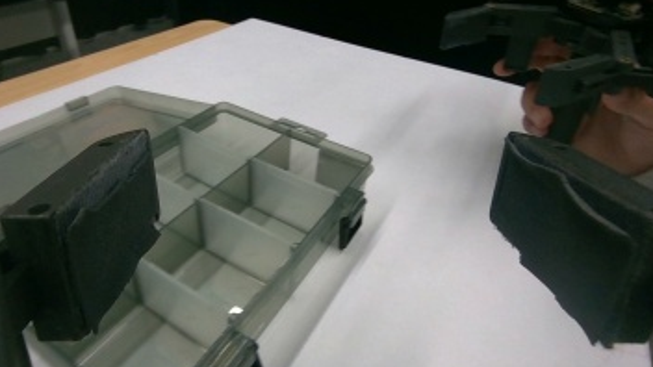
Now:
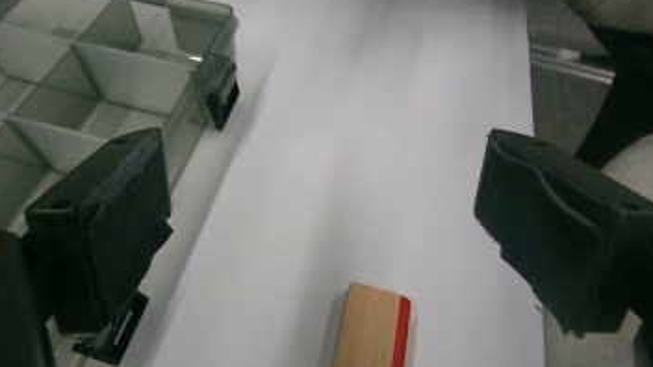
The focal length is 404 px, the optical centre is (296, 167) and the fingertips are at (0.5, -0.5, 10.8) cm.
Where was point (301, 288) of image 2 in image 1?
out of view
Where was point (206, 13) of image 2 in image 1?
[350, 158]
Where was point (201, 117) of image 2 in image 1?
[329, 235]
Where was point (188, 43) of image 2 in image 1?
[325, 178]
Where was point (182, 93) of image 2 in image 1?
[326, 212]
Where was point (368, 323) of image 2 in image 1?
out of view
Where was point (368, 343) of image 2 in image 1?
out of view
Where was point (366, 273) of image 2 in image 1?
out of view
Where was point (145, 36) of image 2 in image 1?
[291, 166]
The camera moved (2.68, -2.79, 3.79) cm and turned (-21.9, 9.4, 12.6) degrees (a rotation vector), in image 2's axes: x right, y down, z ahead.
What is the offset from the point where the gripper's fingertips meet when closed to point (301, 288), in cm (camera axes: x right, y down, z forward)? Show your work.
In image 1: out of view, so can't triangulate
Depth by eye ≈ 17.5 cm
Right of the camera = (x - centre x) · depth / focal length = (301 - 296) · 17.5 / 404 = 0.2 cm
Down from the camera = (y - centre y) · depth / focal length = (288 - 167) · 17.5 / 404 = 5.2 cm
Offset = (right, down, depth) - fingertips = (0.2, 5.2, 17.5) - (0.5, -0.5, 10.8) = (-0.3, 5.7, 6.7) cm
Between the fingers? no
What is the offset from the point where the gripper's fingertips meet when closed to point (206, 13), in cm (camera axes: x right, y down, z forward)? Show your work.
In image 1: (350, 158)
Lens distortion: small
With the camera's turn undone = (350, 158) rotated by (21.9, -9.4, -12.6) degrees = (263, -10)
Shift in x = 263 - 206 = 57 px
Pixels from centre = 263 - 296 = -33 px
Depth = (focal length · move right - pixels from centre · move ahead) / shift = (404 · 2.68 - (-33) · 3.79) / 57 = (1082.72 - (-125.07)) / 57 = 1207.79 / 57 = 21.2 cm
Right of the camera = (x - centre x) · depth / focal length = (206 - 296) · 21.2 / 404 = -4.7 cm
Down from the camera = (y - centre y) · depth / focal length = (13 - 167) · 21.2 / 404 = -8.1 cm
Offset = (right, down, depth) - fingertips = (-4.7, -8.1, 21.2) - (0.5, -0.5, 10.8) = (-5.2, -7.6, 10.4) cm
Between the fingers? no
